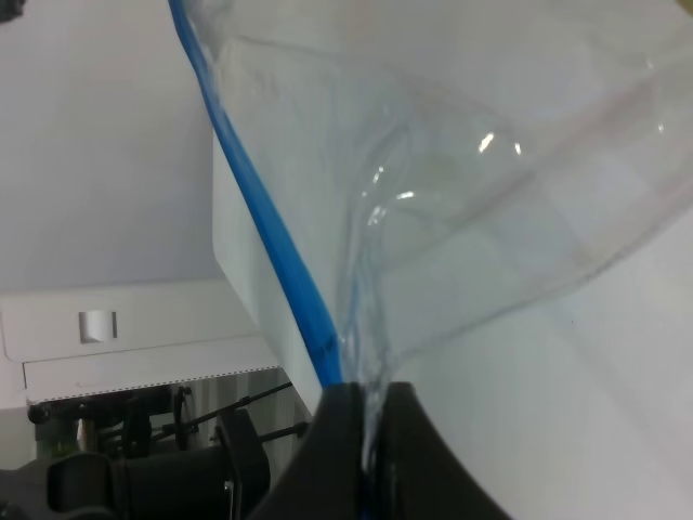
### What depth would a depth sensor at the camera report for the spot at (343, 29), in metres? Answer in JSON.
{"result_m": 0.458}

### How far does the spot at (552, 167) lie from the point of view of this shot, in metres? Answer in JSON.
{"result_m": 0.283}

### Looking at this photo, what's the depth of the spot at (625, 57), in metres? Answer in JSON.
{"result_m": 0.237}

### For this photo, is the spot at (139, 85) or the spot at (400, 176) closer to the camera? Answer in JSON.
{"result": "spot at (400, 176)"}

